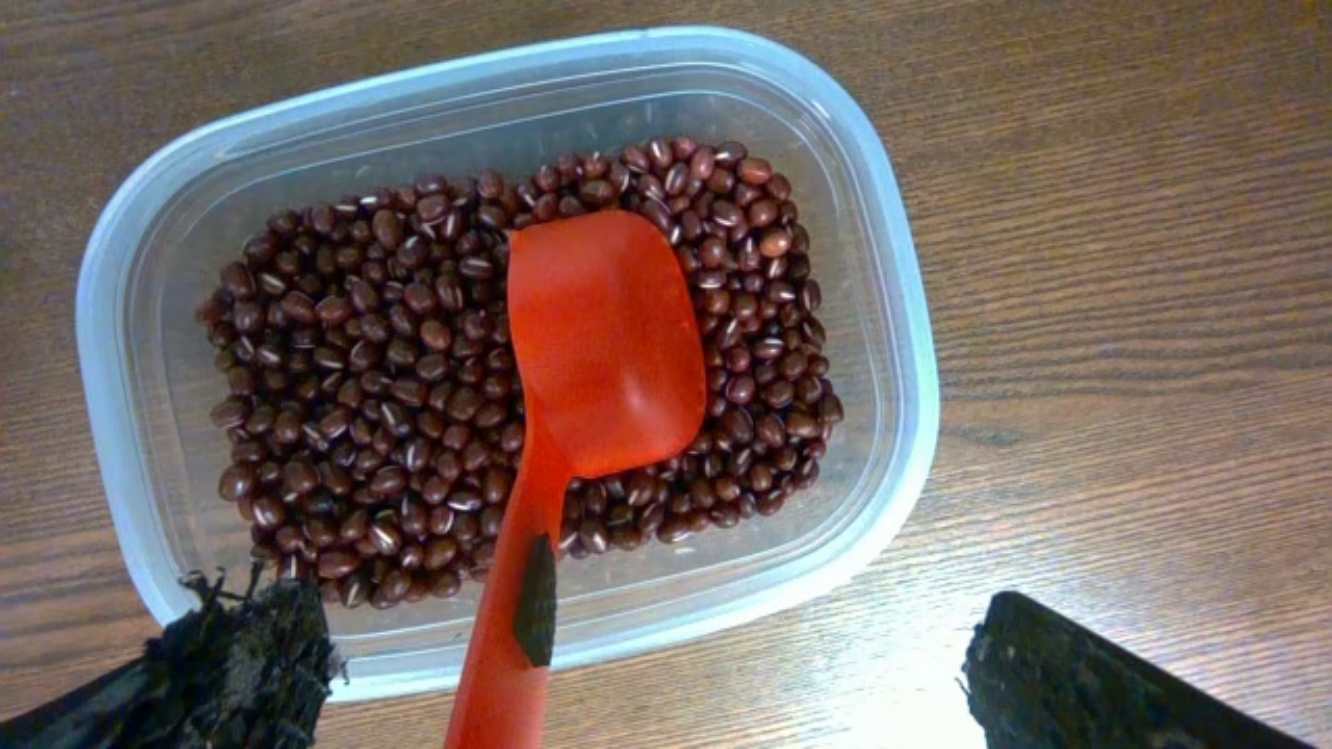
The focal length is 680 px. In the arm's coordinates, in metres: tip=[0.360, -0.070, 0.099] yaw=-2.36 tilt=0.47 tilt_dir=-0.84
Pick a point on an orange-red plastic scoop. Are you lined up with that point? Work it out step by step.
Orange-red plastic scoop: pixel (608, 346)
Going straight down, the gripper lands at: (653, 538)
Gap right in the image ≈ -0.009 m
Gap up in the image ≈ 0.042 m
Image right, in the arm's axes = (cos(yaw), sin(yaw)) = (cos(-2.36), sin(-2.36)) = (-0.710, -0.704)
Image up, in the arm's axes = (-sin(yaw), cos(yaw)) = (0.704, -0.710)
Move = gap right · image right + gap up · image up = -0.009 · (-0.710, -0.704) + 0.042 · (0.704, -0.710) = (0.036, -0.023) m
Target = tip + move = (0.360, -0.070) + (0.036, -0.023) = (0.396, -0.093) m
Distance to move = √(0.036² + (-0.023)²) = 0.043 m
Lined up (within 0.02 m)? 0.043 ≥ 0.02, so no
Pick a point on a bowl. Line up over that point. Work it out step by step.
Bowl: pixel (496, 111)
Going straight down, the gripper lands at: (653, 538)
Gap right in the image ≈ -0.032 m
Gap up in the image ≈ 0.090 m
Image right, in the arm's axes = (cos(yaw), sin(yaw)) = (cos(-2.36), sin(-2.36)) = (-0.710, -0.704)
Image up, in the arm's axes = (-sin(yaw), cos(yaw)) = (0.704, -0.710)
Move = gap right · image right + gap up · image up = -0.032 · (-0.710, -0.704) + 0.090 · (0.704, -0.710) = (0.086, -0.041) m
Target = tip + move = (0.360, -0.070) + (0.086, -0.041) = (0.446, -0.111) m
Distance to move = √(0.086² + (-0.041)²) = 0.095 m
Already lined up (within 0.02 m)? 0.095 ≥ 0.02, so no
